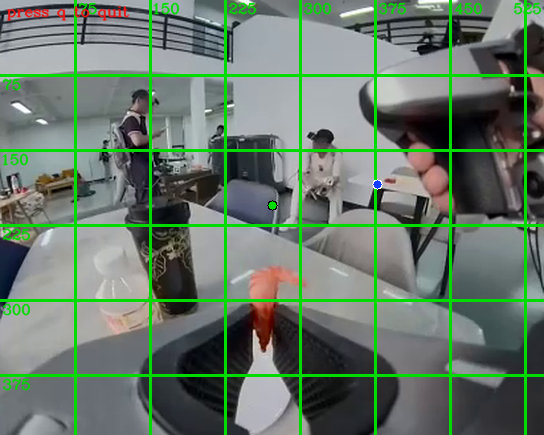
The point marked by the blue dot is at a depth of 1215 mm.
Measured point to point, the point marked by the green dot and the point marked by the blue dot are 856 mm apart.
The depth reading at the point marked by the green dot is 742 mm.
